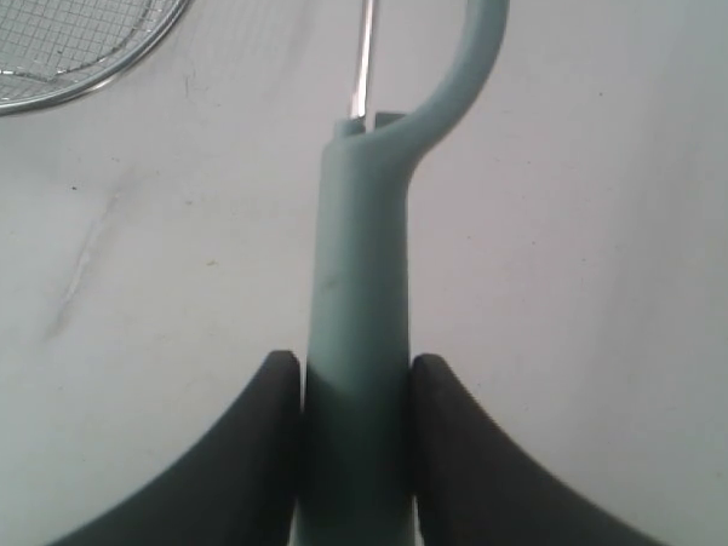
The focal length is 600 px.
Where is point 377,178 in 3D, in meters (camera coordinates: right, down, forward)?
(0.003, -0.019, 0.118)

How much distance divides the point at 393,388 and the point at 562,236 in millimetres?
233

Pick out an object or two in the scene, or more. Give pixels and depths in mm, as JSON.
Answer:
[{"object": "peeler", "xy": [359, 259], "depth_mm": 112}]

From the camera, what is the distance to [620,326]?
0.31m

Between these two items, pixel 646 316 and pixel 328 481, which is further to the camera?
pixel 646 316

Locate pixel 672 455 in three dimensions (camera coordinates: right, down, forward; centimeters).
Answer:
(15.1, 8.9, 30.2)

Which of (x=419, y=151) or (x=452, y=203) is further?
(x=452, y=203)

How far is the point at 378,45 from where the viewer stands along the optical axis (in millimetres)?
326

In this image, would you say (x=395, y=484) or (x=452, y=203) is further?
(x=452, y=203)

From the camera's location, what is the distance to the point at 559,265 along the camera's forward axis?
0.31 meters

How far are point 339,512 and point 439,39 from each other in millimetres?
285

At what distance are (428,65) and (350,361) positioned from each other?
0.26 meters

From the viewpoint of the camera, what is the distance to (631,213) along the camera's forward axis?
31.6cm

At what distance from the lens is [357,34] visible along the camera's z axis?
0.33m

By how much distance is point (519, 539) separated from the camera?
6.2 centimetres

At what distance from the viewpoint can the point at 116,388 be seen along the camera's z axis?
300 millimetres

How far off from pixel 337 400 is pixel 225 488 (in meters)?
0.03

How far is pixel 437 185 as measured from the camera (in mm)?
317
